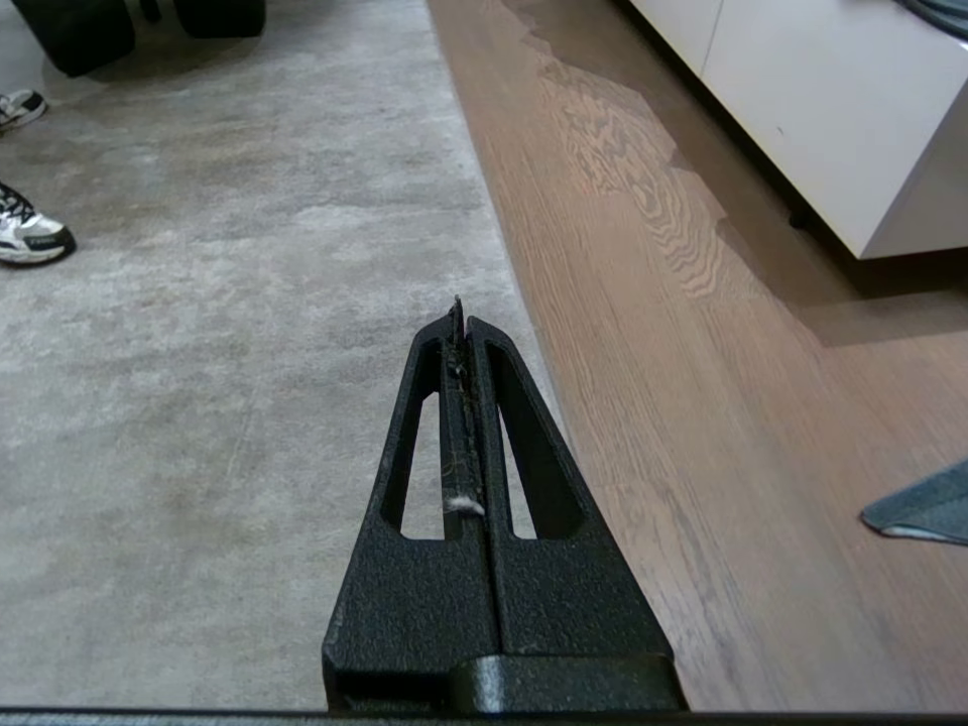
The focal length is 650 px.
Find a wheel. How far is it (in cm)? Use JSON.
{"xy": [84, 48], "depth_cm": 167.5}
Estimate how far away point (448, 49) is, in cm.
169.4
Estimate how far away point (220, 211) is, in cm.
128.2
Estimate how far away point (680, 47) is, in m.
1.401
